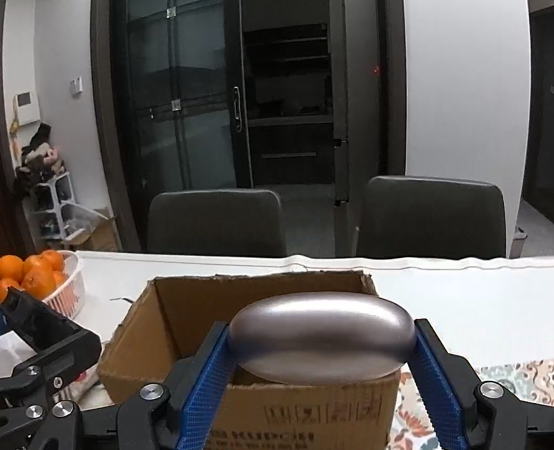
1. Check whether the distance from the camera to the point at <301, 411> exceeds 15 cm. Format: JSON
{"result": true}
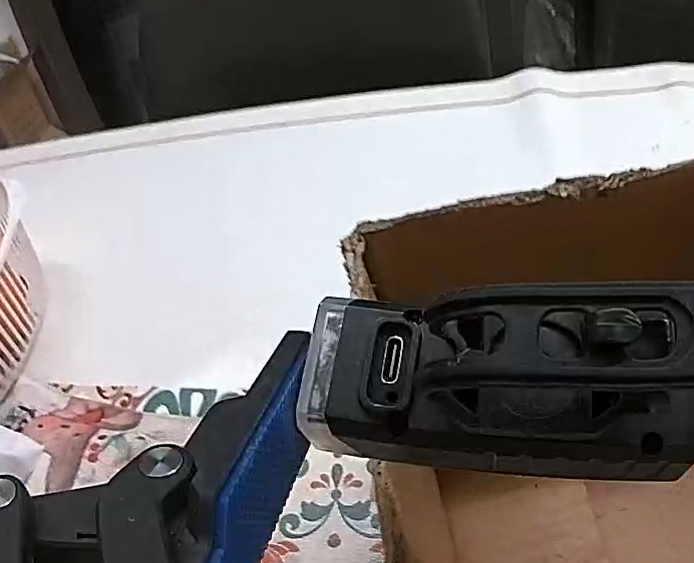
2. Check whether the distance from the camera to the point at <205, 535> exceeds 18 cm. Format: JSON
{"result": false}
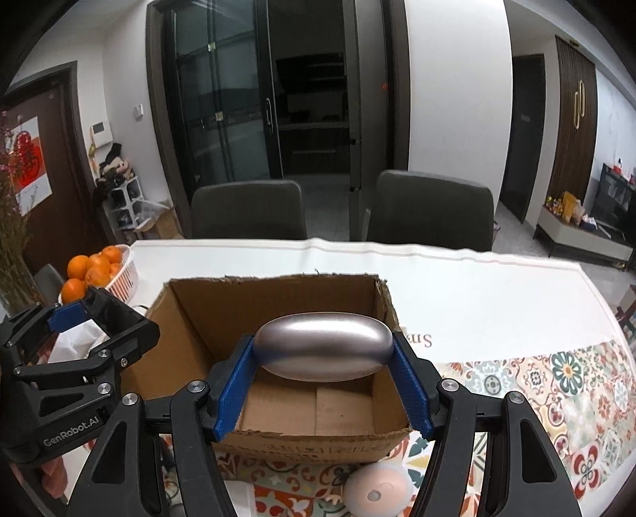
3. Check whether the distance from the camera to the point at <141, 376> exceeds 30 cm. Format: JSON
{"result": false}
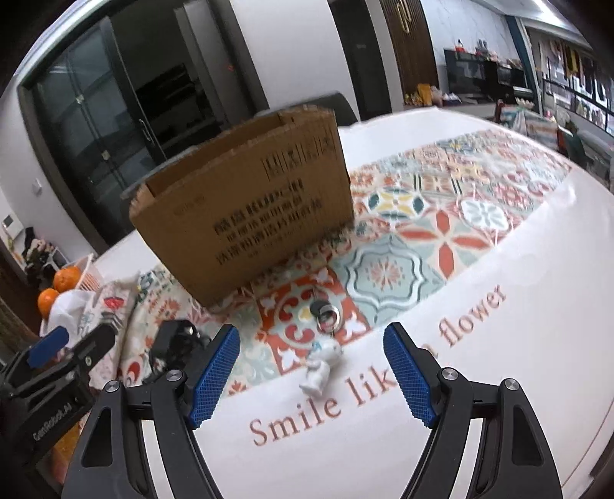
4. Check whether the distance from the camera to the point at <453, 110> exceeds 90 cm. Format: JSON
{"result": true}
